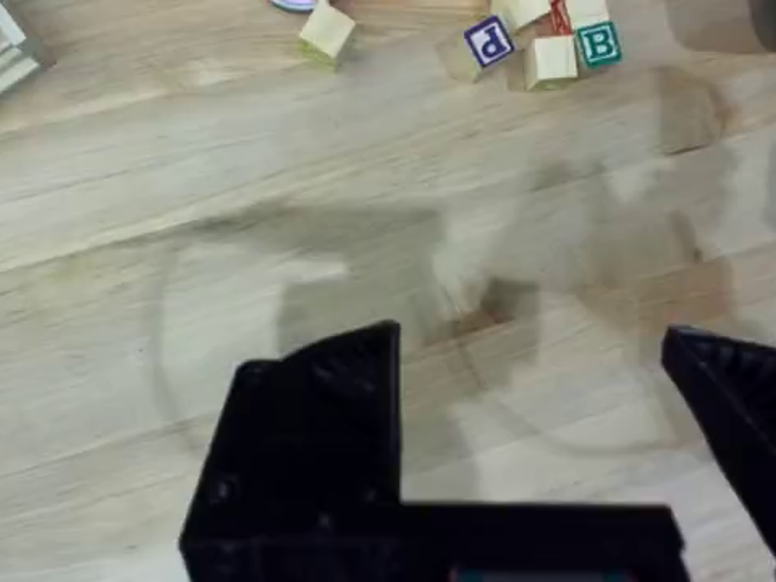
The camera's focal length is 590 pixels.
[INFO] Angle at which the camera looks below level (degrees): 85
